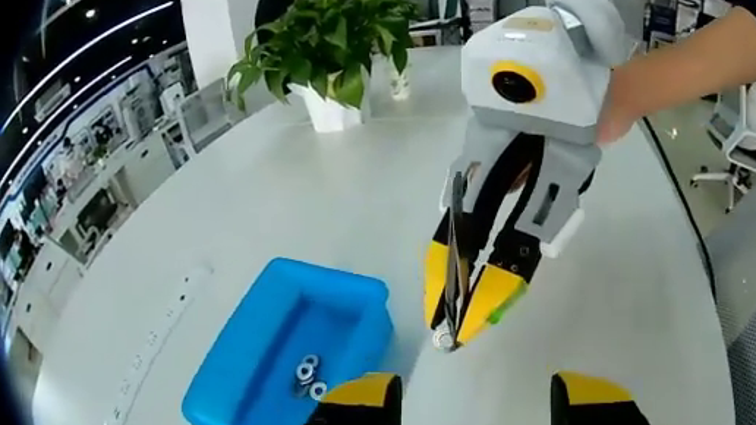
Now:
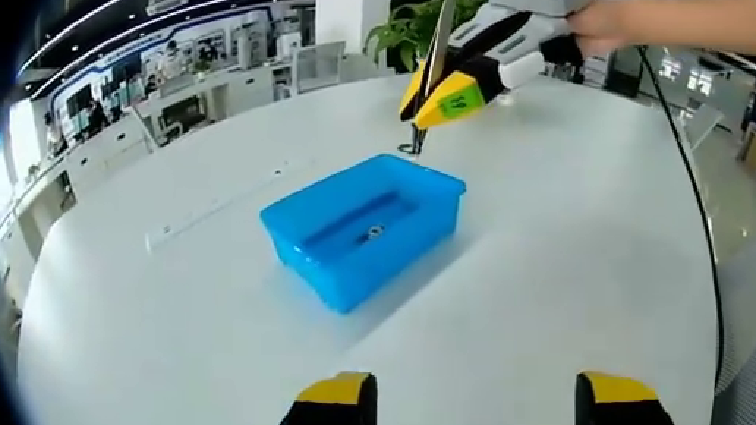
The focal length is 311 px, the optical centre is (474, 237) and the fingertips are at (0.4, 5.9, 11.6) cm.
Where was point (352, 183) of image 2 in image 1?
[260, 309]
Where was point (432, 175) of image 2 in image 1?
[346, 277]
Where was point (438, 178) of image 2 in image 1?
[354, 279]
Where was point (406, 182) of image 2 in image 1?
[317, 288]
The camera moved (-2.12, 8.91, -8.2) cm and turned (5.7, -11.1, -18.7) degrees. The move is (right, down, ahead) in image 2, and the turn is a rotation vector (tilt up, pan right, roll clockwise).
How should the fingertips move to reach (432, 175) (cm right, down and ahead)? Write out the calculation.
Match in image 1: (346, 277)
Lens distortion: small
With the camera's turn undone = (346, 277) rotated by (-5.7, 11.1, 18.7) degrees = (400, 273)
Parallax in y = 273 − 175 = 98 px
Pixels from centre = 273 − 237 = 36 px
Depth = (focal length × move down − pixels from centre × move ahead) ÷ parallax = (311 × 8.91 − 36 × (-8.2)) ÷ 98 = (2771.01 − (-295.2)) ÷ 98 = 3066.21 ÷ 98 = 31.3 cm
Right of the camera ≈ -4.2 cm
Down from the camera ≈ -6.4 cm
Offset = (right, down, depth) − fingertips = (-4.2, -6.4, 31.3) − (0.4, 5.9, 11.6) = (-4.6, -12.3, 19.7) cm
Between the fingers? no
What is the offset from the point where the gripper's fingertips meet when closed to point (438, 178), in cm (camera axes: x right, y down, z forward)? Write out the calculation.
Match in image 1: (354, 279)
Lens distortion: small
With the camera's turn undone = (354, 279) rotated by (-5.7, 11.1, 18.7) degrees = (406, 278)
Parallax in y = 278 − 178 = 100 px
Pixels from centre = 278 − 237 = 41 px
Depth = (focal length × move down − pixels from centre × move ahead) ÷ parallax = (311 × 8.91 − 41 × (-8.2)) ÷ 100 = (2771.01 − (-336.2)) ÷ 100 = 3107.21 ÷ 100 = 31.1 cm
Right of the camera ≈ -3.6 cm
Down from the camera ≈ -6.1 cm
Offset = (right, down, depth) − fingertips = (-3.6, -6.1, 31.1) − (0.4, 5.9, 11.6) = (-4.0, -12.0, 19.5) cm
Between the fingers? no
